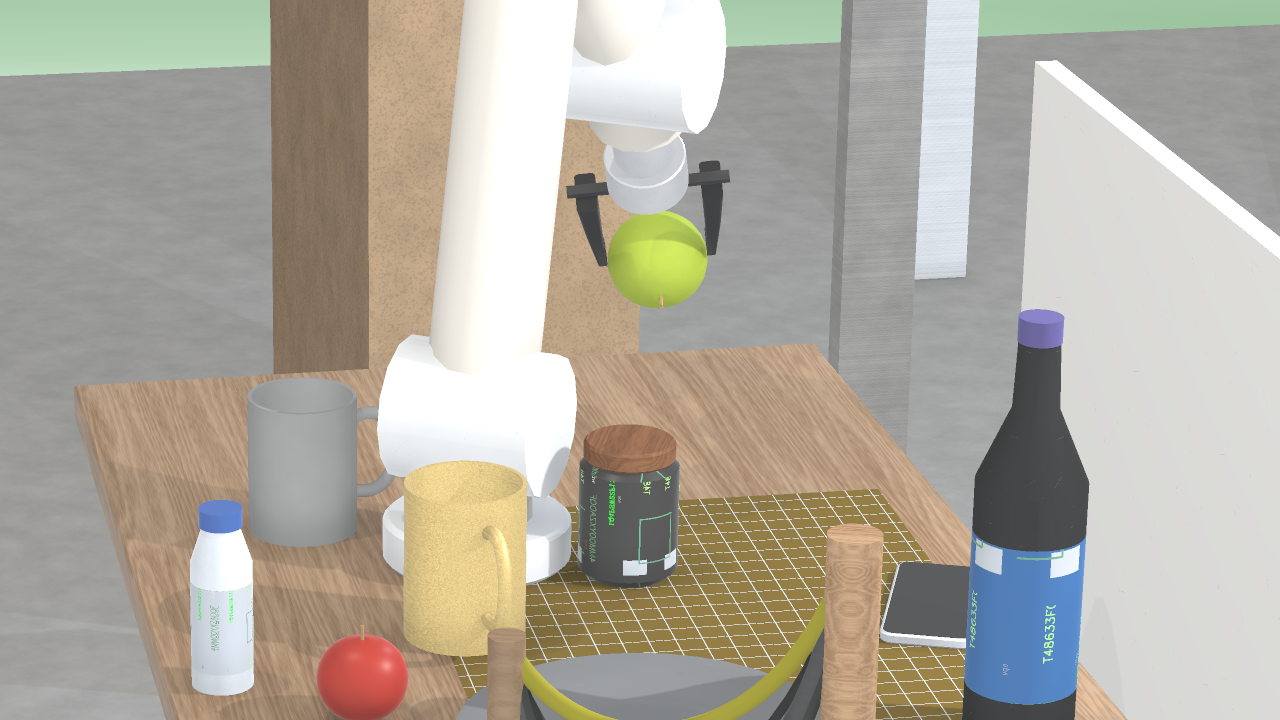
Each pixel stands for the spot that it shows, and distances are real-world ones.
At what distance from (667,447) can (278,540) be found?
1.027 ft

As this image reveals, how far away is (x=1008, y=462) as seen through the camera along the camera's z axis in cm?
265.0

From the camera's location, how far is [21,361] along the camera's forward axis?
5763 mm

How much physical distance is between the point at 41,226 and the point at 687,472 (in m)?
3.331

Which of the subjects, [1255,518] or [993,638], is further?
[1255,518]

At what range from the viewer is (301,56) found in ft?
16.566

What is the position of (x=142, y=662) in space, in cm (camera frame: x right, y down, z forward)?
(-58.9, 35.8, 476.5)

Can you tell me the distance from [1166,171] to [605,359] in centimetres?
54.2

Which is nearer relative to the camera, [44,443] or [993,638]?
[993,638]

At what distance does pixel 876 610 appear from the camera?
6.897ft

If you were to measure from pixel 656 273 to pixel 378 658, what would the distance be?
0.684 metres

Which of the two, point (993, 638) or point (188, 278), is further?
point (188, 278)

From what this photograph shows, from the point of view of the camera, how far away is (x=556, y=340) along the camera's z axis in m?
4.714

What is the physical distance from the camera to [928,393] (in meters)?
5.717

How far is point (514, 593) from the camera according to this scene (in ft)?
9.352

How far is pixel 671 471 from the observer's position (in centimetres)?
295.6

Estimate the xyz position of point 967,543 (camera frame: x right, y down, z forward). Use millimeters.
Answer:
(250, 140, 3070)

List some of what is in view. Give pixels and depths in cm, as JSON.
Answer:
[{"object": "bottle", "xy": [1028, 547], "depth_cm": 265.3}]
